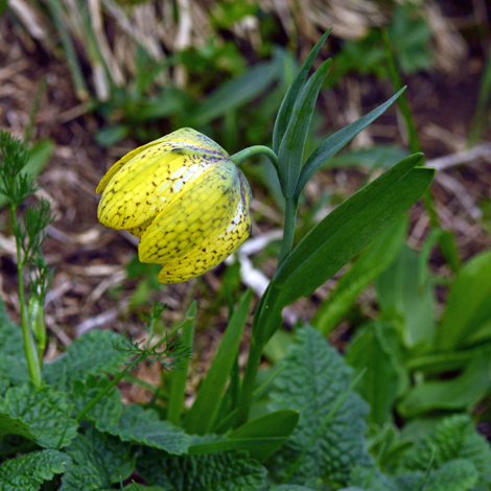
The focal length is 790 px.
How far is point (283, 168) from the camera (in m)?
0.192
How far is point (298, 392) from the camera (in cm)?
24.6
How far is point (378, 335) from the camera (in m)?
0.282
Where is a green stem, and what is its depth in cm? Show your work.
Pixel: (255, 326)
Edge pixels: (238, 424), (293, 199)
Span in the image = √((293 - 238)² + (424 - 199)²) = 232 px
Real span ≈ 6.2 cm
Distance = focal length × real span / span in the image = 790 × 6.2 / 232 = 21.1 cm
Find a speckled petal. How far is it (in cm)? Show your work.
Pixel: (171, 143)
Edge pixels: (97, 186), (206, 136)
Span in the image = √((206 - 97)² + (186 - 136)²) = 120 px
Real span ≈ 2.9 cm
Distance = focal length × real span / span in the image = 790 × 2.9 / 120 = 19.1 cm
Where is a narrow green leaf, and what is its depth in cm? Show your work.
Pixel: (343, 237)
Edge pixels: (259, 321), (420, 160)
Span in the image = √((420 - 259)² + (321 - 160)²) = 228 px
Real span ≈ 5.7 cm
Distance = focal length × real span / span in the image = 790 × 5.7 / 228 = 19.8 cm
